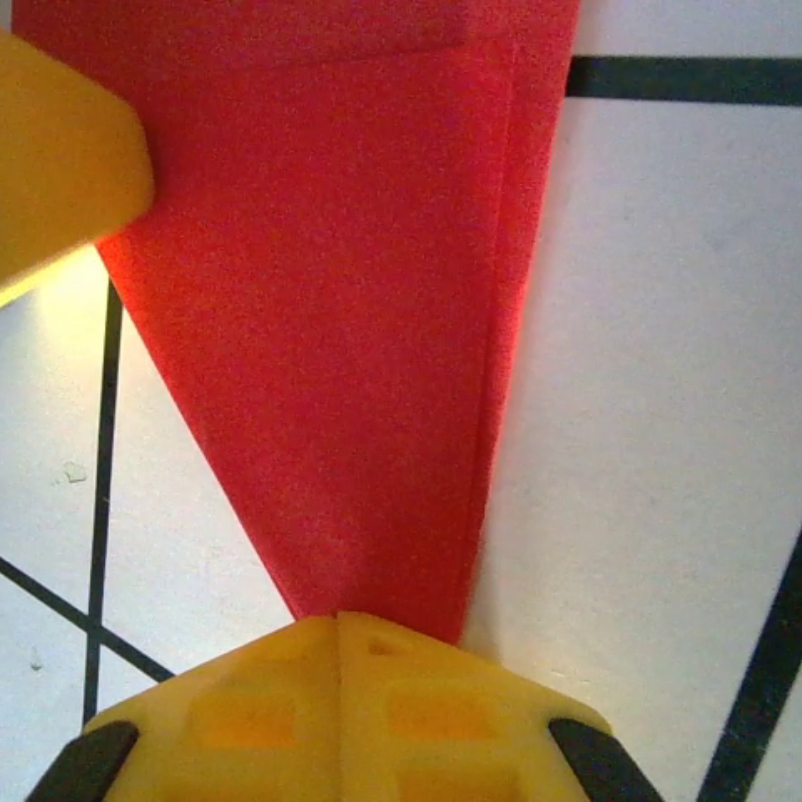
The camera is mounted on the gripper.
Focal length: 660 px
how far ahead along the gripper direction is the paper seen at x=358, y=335 approx. 10 mm
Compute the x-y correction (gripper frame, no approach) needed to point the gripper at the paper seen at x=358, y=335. 2 mm right; 44 mm up
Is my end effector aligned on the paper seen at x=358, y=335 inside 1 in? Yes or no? no
